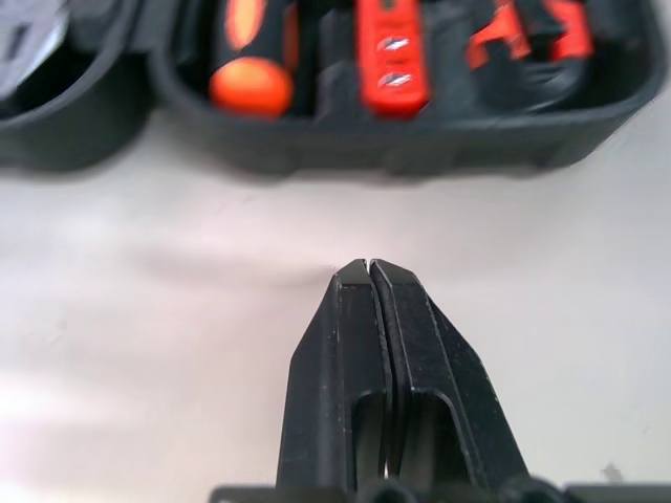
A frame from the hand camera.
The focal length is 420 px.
Work out how far pixel (76,432) is from the camera's viewpoint. Report lengths in centimeters. Answer in JSON. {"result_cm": 9.8}
From where this photo was taken, how far away is pixel (601,468) (centimeters)? Answer in JSON. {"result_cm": 9.4}
How far apart are pixel (76,432) and pixel (601,468) in real space, point to point (centimeters)? Answer in JSON. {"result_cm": 12.3}
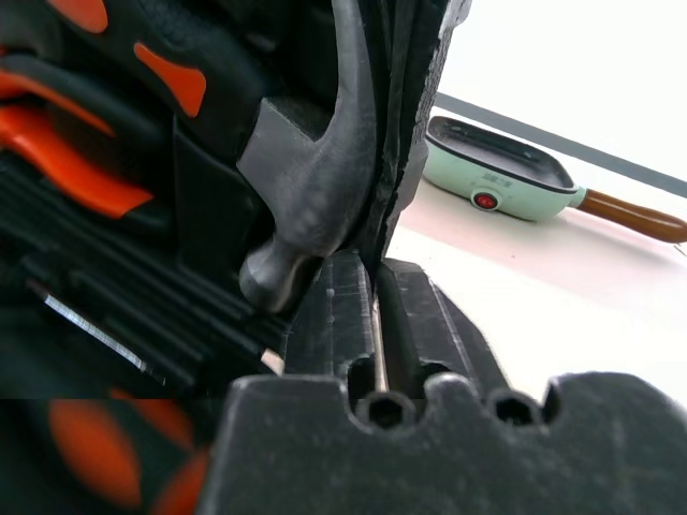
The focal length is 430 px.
Work out how far pixel (506,408) is from the camera's viewpoint. Report lengths in centimeters. Answer in JSON. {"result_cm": 6.5}
From where this photo was taken, how far away is pixel (213,356) (centimeters)? Answer in JSON. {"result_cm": 15.2}
How far apart are pixel (213,356) and pixel (502,264) in real space, point to point (centimeters)? Answer in JSON. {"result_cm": 27.2}
